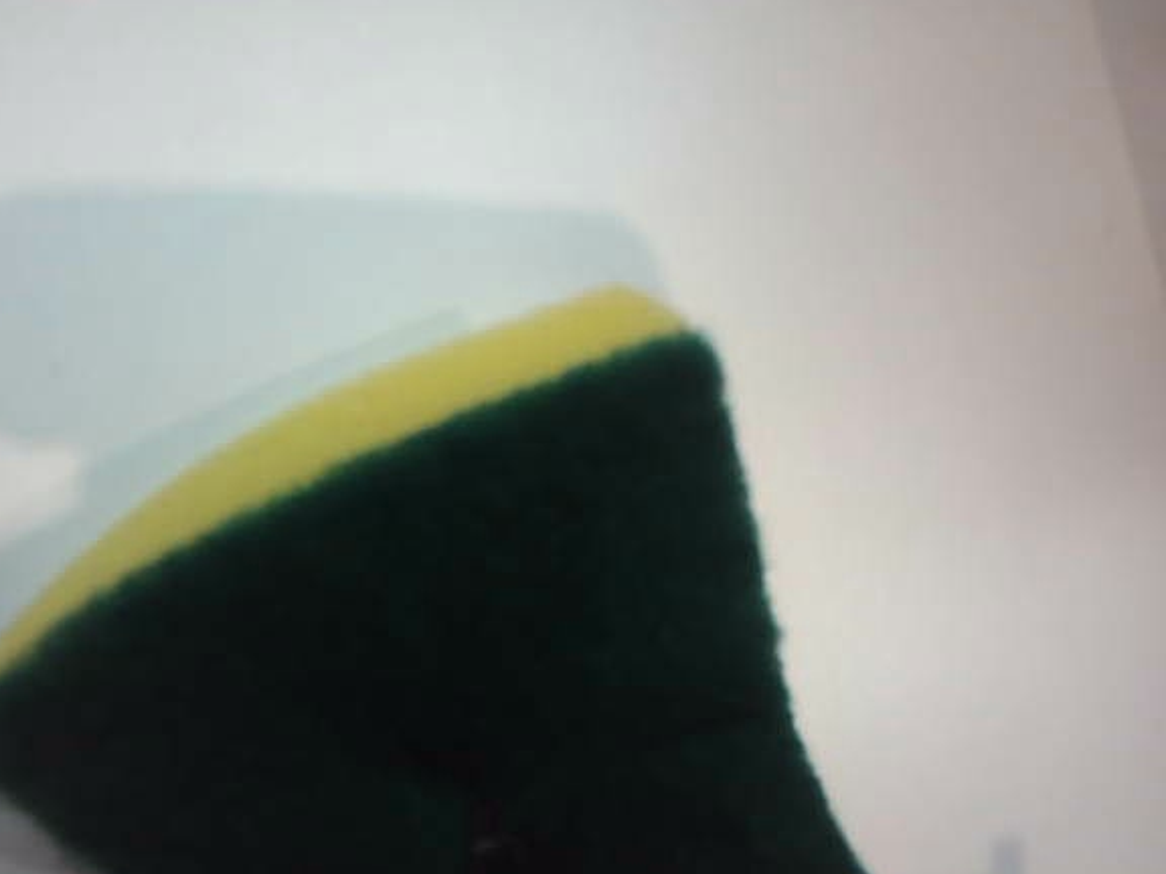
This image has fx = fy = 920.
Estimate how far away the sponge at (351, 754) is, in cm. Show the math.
Actual size ≈ 7.3 cm
Endpoints: (66, 847), (771, 618)
Size in pixels = √((771 − 66)² + (847 − 618)²) = 741 px
Depth = focal length × actual size ÷ size in pixels = 920 × 7.3 ÷ 741 = 9.1 cm
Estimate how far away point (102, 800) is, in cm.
8.1
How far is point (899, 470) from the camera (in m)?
0.13
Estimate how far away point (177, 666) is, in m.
0.08
